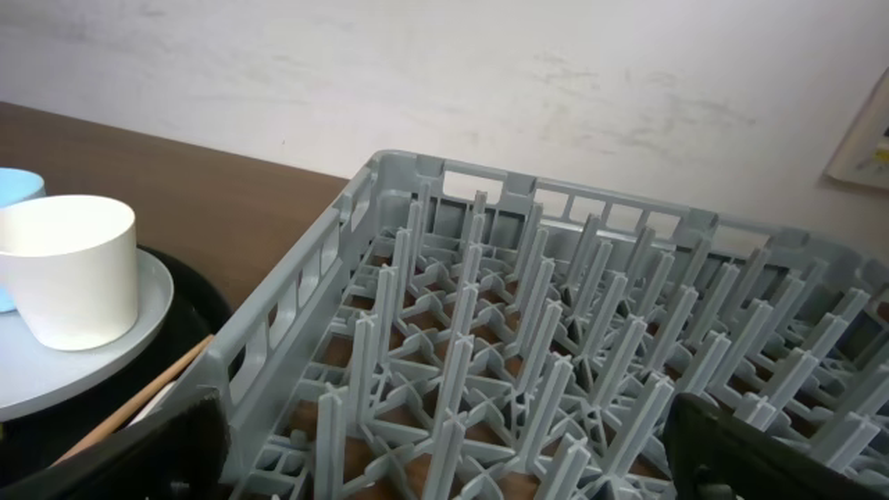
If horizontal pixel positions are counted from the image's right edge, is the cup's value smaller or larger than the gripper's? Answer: Larger.
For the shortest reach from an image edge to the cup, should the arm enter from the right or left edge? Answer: Left.
